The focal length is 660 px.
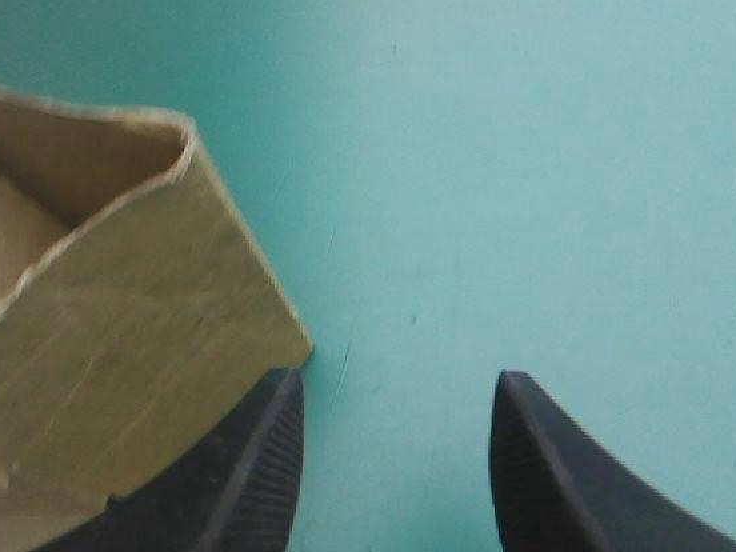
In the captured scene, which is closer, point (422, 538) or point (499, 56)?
point (422, 538)

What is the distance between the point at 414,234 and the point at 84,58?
25.1 cm

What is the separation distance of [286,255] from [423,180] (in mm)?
89

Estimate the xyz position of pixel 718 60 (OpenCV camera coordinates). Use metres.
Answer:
(0.207, -0.127, 0.381)

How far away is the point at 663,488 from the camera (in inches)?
12.18

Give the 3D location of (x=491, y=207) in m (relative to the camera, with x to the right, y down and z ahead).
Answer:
(0.069, -0.039, 0.366)

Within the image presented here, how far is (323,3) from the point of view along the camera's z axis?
1.399 ft

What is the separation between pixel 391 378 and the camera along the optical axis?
1.119 ft

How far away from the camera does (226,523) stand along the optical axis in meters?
0.074

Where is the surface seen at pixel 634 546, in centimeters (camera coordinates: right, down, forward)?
(2.7, 2.8, 6.9)

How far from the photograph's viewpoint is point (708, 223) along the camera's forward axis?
34.8cm

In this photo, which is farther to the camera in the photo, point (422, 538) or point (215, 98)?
point (215, 98)

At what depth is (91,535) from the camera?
0.072 metres

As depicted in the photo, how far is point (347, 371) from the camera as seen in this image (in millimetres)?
344

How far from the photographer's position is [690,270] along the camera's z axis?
0.341 m

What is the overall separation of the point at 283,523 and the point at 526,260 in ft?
0.875

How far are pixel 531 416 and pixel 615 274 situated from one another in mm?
269

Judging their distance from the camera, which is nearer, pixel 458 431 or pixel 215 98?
pixel 458 431

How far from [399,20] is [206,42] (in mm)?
126

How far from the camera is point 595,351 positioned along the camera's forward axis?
0.334m

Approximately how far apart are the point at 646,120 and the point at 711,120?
0.036 m
